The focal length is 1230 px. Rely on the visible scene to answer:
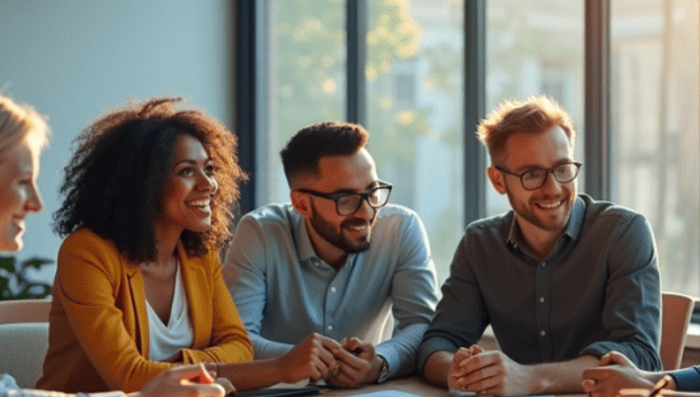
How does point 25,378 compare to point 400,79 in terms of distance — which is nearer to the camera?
point 25,378

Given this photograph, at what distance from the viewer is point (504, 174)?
332 centimetres

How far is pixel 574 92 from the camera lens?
16.1 feet

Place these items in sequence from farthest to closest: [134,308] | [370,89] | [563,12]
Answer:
[370,89]
[563,12]
[134,308]

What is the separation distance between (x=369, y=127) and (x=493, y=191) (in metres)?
0.85

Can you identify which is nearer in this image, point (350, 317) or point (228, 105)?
point (350, 317)

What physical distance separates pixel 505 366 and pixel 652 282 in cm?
64

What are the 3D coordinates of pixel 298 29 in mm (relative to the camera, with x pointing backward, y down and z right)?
(-6298, -865, -264)

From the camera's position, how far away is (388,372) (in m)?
2.98

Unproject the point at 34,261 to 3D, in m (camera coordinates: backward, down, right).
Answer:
(-5.53, 0.28, -1.41)

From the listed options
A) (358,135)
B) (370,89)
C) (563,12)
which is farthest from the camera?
(370,89)

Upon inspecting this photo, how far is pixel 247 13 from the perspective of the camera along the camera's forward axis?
6.48 meters

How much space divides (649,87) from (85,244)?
2599mm

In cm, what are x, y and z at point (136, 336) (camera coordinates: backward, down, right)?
(-284, 32, -49)

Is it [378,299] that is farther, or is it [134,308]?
[378,299]

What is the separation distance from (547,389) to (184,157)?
103 centimetres

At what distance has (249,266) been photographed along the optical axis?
3.56 meters

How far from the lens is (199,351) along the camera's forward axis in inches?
114

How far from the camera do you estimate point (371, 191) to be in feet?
11.3

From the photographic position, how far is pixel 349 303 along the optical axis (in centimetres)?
360

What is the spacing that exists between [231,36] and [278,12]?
0.98 ft

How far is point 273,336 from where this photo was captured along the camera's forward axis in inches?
142

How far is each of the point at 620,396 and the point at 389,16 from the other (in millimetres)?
3846
